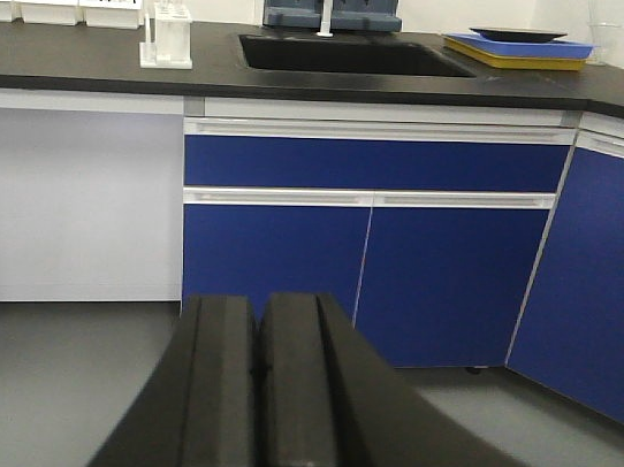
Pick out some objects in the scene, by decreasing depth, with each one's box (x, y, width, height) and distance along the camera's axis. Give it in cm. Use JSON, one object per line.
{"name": "black sink", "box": [239, 35, 234, 42], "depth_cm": 158.7}
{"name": "clear beaker", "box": [587, 22, 35, 44], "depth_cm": 150.5}
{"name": "black shallow dish", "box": [470, 28, 96, 16], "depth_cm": 138.7}
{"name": "yellow plastic tray", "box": [443, 37, 143, 33], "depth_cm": 132.6}
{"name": "blue plastic tray", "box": [446, 33, 147, 26], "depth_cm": 131.4}
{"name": "blue cabinet", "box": [357, 208, 190, 159], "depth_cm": 128.2}
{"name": "blue cabinet", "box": [509, 148, 115, 273], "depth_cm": 125.4}
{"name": "blue cabinet", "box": [183, 205, 187, 110], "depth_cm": 119.8}

